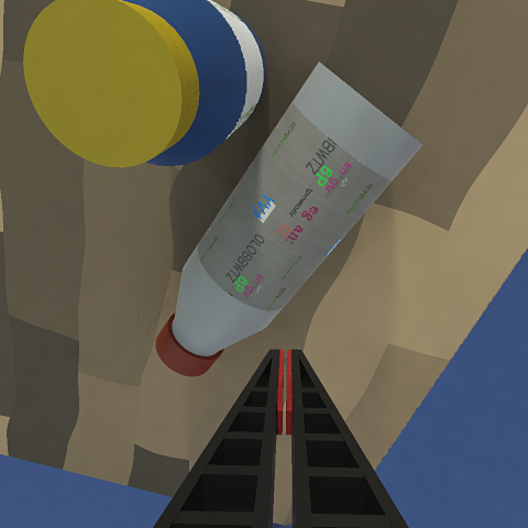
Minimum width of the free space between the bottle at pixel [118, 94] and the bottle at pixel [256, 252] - 1.0 cm
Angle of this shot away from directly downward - 28°
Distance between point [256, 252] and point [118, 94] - 7.6 cm
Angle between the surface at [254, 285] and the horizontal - 6°
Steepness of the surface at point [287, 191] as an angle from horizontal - 21°
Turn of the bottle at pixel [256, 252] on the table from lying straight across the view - 56°
